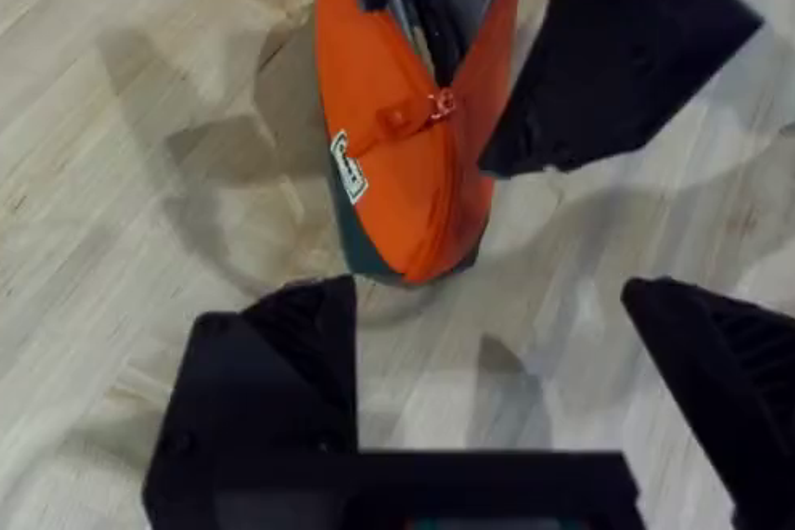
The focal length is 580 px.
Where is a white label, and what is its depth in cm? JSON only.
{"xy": [354, 182], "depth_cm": 31.5}
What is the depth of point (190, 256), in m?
0.33
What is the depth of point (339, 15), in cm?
30.6
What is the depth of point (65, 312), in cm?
30.4
